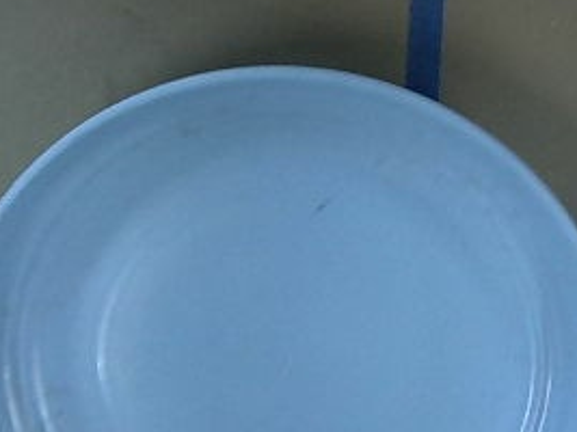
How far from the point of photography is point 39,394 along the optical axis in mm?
313

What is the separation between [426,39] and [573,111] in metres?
0.046

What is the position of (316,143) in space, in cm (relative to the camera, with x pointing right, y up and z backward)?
(0.8, 2.0, -27.9)

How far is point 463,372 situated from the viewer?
0.301m

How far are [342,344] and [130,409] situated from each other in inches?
2.69

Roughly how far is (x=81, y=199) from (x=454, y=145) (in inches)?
4.23

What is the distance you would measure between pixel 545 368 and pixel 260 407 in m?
0.086

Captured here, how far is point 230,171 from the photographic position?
0.286 meters

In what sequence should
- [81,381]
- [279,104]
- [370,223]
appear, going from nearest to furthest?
1. [279,104]
2. [370,223]
3. [81,381]

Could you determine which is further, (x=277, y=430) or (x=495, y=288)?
(x=277, y=430)

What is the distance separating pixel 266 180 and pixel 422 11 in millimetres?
64

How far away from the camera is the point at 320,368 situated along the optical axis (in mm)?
305

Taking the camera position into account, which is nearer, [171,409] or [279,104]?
[279,104]

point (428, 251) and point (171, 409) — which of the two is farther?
point (171, 409)

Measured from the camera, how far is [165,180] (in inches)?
11.32

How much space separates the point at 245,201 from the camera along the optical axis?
0.949 feet

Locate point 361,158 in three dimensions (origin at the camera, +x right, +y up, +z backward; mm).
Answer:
(20, 16, -279)

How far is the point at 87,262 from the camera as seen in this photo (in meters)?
0.299

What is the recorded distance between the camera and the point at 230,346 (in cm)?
30.5

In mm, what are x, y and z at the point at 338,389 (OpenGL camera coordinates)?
(15, -52, -307)

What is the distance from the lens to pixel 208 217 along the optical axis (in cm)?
29.2

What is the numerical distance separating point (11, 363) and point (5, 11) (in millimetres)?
106

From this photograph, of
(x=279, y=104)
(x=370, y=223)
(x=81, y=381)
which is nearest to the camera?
(x=279, y=104)
